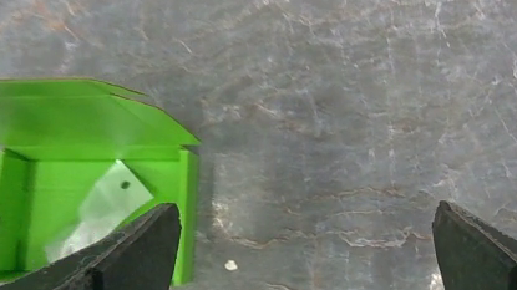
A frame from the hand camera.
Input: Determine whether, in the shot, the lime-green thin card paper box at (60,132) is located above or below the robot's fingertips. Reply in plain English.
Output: In the shot, the lime-green thin card paper box at (60,132) is above the robot's fingertips.
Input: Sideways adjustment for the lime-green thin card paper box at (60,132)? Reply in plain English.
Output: Probably 0.140 metres left.
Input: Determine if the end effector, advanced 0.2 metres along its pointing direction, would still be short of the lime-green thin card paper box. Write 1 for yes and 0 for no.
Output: 0
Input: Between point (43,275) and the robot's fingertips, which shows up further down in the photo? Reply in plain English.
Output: In the photo, point (43,275) appears further down.
